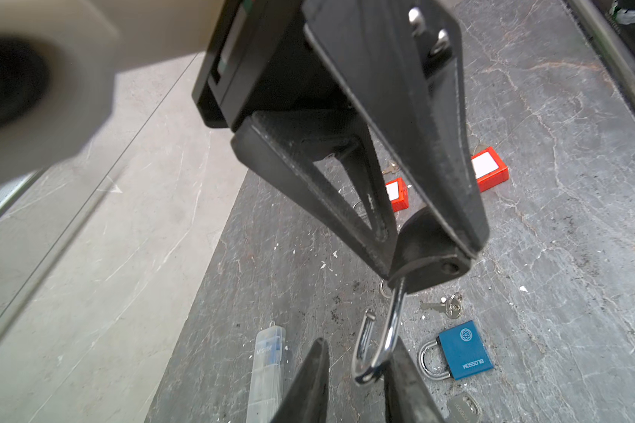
In normalised coordinates running from -1 at the left edge to +1 at the right edge, is the blue padlock's horizontal coordinate positive or negative?
positive
Reading the image from its top edge downward, does the blue padlock come before the key @ (463, 409)?
yes
With a gradient filter shading the upper part of the frame, which of the key @ (463, 409) or the blue padlock receives heavier shading?
the blue padlock
Which side, right or left, should the arm veer to avoid clipping the blue padlock?
left
